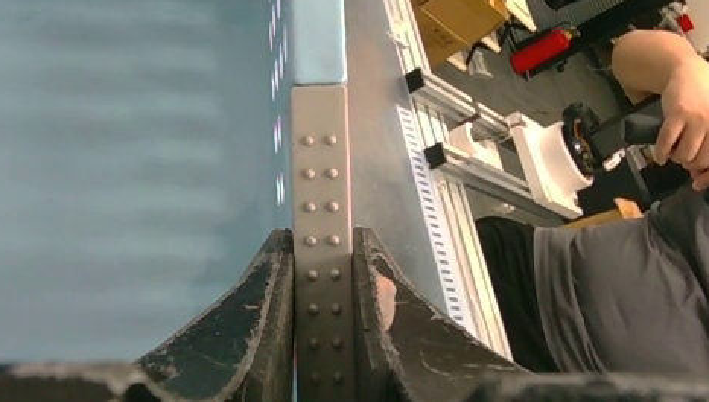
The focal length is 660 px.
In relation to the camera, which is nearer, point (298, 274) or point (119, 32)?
point (298, 274)

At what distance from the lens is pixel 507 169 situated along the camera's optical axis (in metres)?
1.012

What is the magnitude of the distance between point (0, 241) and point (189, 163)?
0.075 meters

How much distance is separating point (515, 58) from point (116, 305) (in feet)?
13.432

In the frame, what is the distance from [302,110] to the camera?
5.02 inches

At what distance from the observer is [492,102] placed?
3.475m

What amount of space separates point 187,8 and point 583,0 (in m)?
4.132

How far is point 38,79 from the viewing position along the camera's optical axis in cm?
22.9

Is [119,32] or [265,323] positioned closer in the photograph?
[265,323]

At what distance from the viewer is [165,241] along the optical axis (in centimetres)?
22.3

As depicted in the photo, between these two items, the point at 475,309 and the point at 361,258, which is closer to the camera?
the point at 361,258

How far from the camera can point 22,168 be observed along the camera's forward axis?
234 millimetres

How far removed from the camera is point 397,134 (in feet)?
2.590

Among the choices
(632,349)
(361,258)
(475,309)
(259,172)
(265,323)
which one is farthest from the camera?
(632,349)

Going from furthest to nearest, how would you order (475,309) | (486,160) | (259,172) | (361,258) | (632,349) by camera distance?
(632,349) > (486,160) > (475,309) > (259,172) > (361,258)

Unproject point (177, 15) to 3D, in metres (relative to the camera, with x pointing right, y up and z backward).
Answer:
(-0.059, 0.062, -0.214)

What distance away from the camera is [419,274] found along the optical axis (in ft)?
2.307

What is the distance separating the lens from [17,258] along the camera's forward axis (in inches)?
8.94

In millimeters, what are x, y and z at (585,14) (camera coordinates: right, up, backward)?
(1392, 1131, -3960)

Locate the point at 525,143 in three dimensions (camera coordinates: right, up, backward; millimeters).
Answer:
(260, 88, -1012)

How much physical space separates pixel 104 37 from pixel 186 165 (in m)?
0.053

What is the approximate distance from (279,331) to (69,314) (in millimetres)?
160
